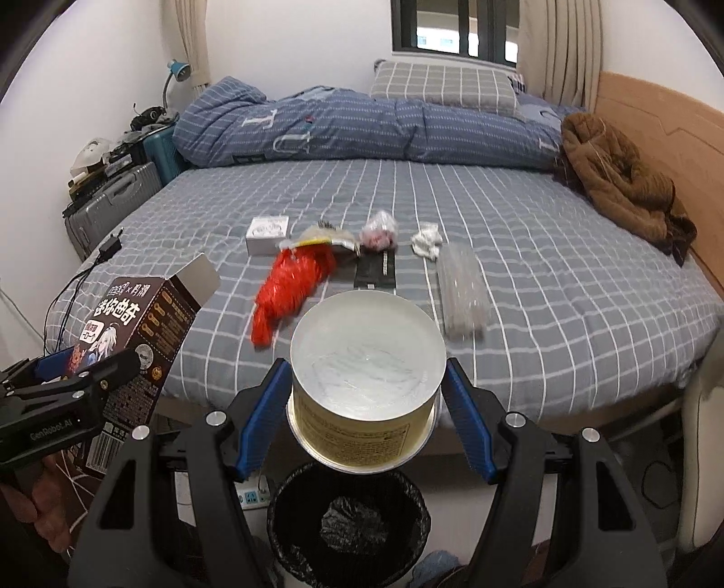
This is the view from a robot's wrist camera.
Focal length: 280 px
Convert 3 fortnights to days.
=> 42 days
Depth of the black-lined trash bin at (348, 524) from the viewer? Round it. Tell me briefly.
=> Roughly 51 cm from the viewpoint.
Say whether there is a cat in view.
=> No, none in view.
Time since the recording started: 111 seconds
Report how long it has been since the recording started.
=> It has been 111 seconds since the recording started.
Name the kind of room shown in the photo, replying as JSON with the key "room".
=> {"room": "bedroom"}
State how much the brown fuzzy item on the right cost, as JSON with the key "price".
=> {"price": "can't tell from the photo"}
